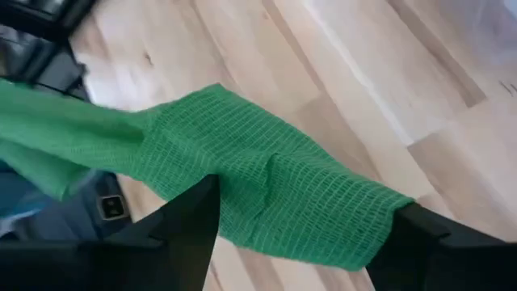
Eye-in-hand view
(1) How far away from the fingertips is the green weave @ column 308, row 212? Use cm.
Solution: 2.1
